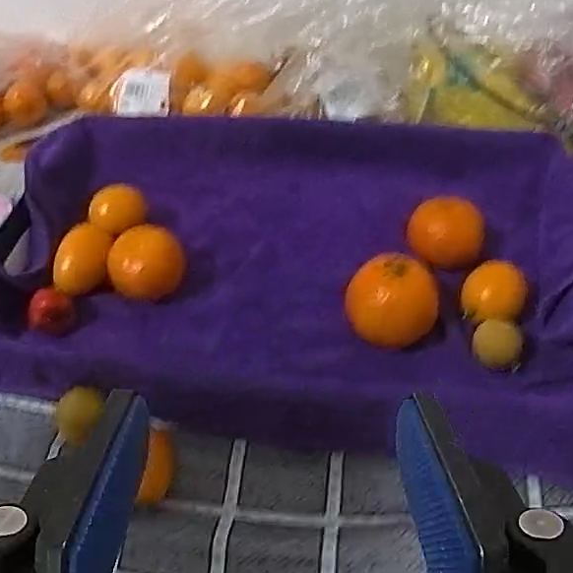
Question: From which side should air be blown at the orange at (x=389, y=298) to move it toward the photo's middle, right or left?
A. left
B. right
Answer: B. right

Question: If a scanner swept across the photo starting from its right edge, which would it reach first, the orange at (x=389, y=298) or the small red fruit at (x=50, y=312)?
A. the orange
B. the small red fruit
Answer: A. the orange

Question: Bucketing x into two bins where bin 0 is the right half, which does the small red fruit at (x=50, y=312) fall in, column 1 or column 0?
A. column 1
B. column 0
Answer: A. column 1

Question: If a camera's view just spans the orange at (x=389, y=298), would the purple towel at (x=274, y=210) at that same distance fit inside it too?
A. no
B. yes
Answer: A. no

